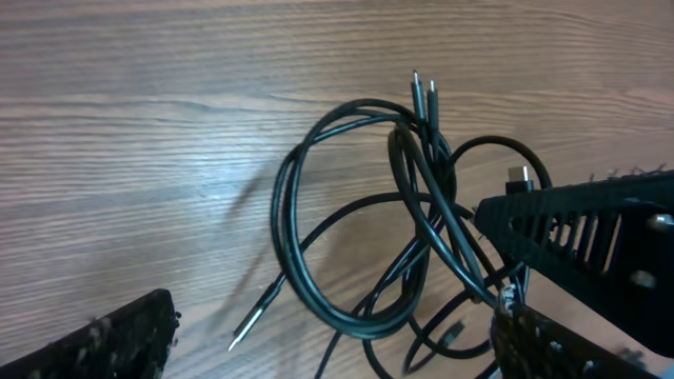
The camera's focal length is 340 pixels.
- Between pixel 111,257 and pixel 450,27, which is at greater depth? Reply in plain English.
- As for pixel 111,257 and pixel 450,27, the farther away is pixel 450,27.
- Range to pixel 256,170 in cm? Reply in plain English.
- Looking through the camera, pixel 256,170 is about 28.8 centimeters away.
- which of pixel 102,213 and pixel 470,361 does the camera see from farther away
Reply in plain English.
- Of the two, pixel 102,213 and pixel 470,361, the farther is pixel 470,361.
